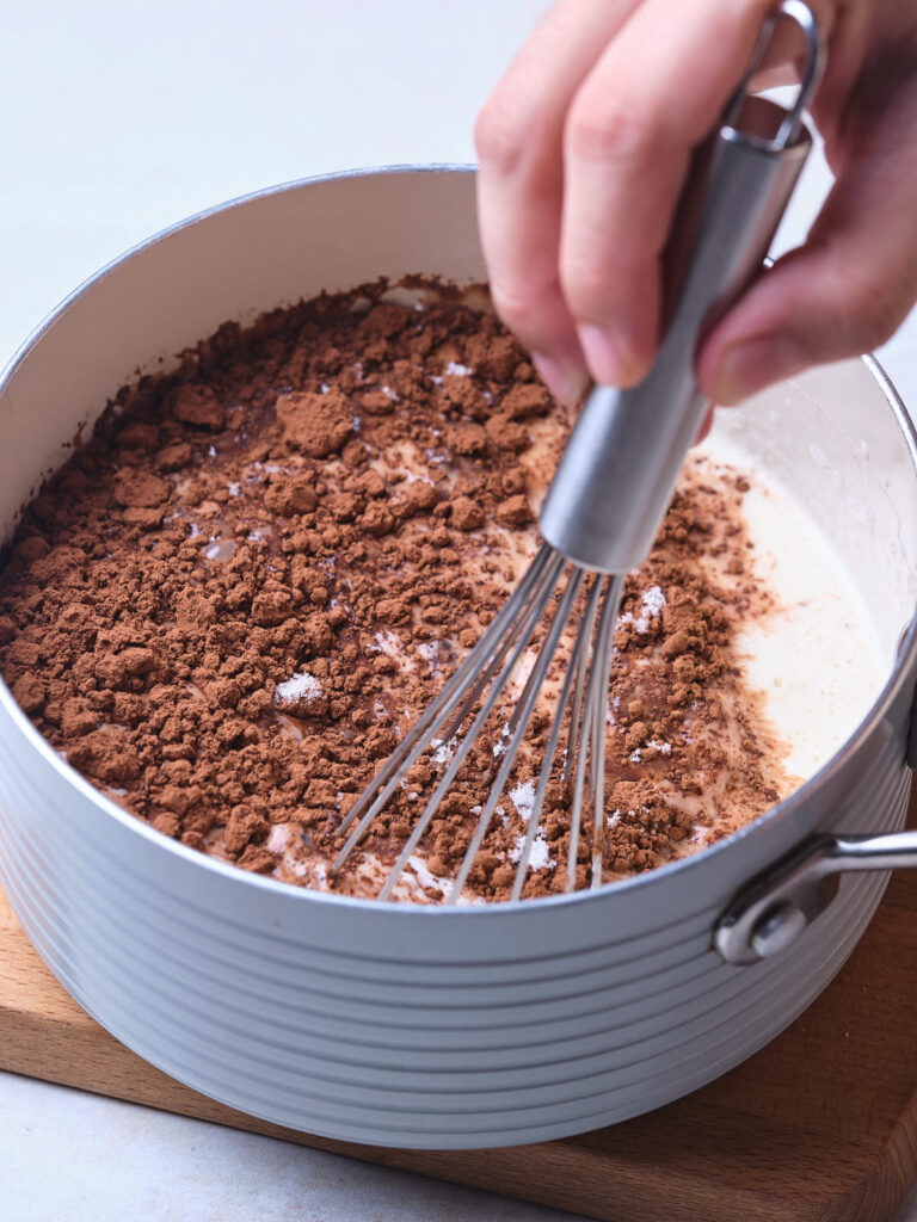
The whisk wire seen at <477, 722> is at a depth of 38cm.
